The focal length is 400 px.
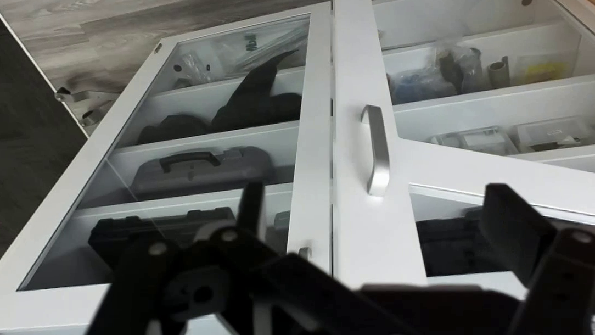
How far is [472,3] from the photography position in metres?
1.244

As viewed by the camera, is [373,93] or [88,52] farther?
[88,52]

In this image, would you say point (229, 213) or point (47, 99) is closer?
point (229, 213)

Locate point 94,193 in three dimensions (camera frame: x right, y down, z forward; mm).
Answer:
(-457, 58, 913)

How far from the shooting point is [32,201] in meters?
2.399

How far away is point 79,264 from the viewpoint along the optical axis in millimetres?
828

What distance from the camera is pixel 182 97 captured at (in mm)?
1183

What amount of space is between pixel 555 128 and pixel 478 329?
911 millimetres

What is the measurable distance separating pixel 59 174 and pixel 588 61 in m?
2.380

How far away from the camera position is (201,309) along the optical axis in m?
0.117

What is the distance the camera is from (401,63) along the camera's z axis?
3.488 feet

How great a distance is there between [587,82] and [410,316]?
913mm

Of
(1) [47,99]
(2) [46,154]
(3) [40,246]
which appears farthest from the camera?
(2) [46,154]

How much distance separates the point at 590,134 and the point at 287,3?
3.326 feet

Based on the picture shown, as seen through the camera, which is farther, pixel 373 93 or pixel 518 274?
pixel 373 93

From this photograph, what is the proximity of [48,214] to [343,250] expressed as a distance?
756 millimetres

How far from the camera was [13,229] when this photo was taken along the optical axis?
259.6 cm

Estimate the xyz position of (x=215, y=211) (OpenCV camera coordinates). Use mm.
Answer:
(-163, 88, 810)

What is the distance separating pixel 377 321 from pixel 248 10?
150.7 cm

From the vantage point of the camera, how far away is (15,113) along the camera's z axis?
6.402 ft

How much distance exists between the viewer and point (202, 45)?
139.3 cm

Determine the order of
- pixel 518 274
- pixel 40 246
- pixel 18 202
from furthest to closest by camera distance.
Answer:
pixel 18 202 > pixel 40 246 > pixel 518 274

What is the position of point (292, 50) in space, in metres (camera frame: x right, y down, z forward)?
(-0.016, -0.352, 1.205)
